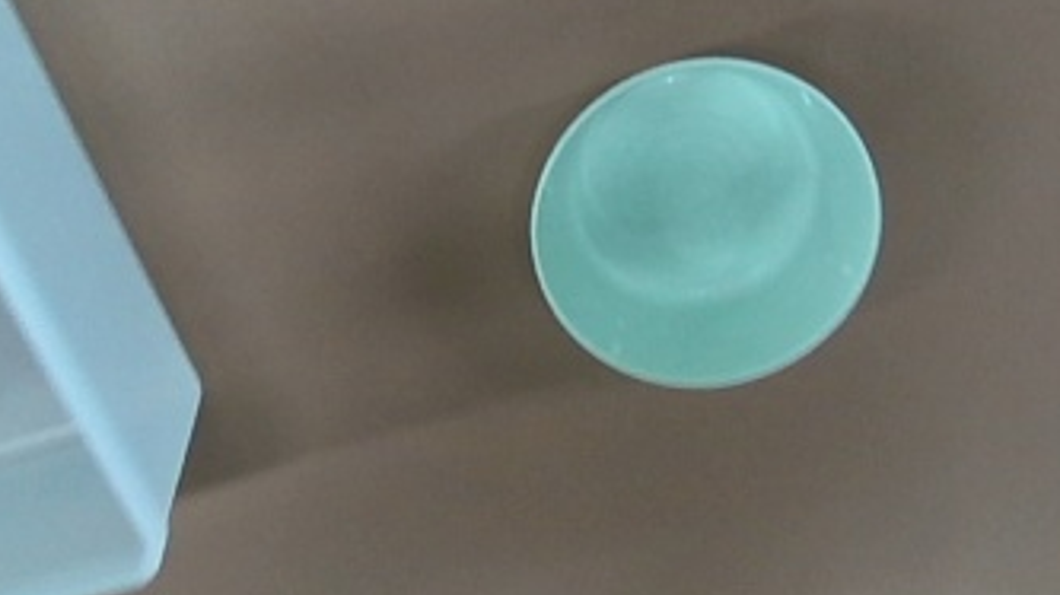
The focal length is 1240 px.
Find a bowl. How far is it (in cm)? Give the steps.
Location: (711, 208)
Edge pixels: (533, 222), (880, 222)
Size in pixels = 880 − 533 = 347 px
True size ≈ 12.4 cm
Depth = focal length × true size / size in pixels = 1240 × 12.4 / 347 = 44.3 cm
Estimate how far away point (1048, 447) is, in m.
0.517
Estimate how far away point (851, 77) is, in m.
0.447
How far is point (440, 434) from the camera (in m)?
0.500
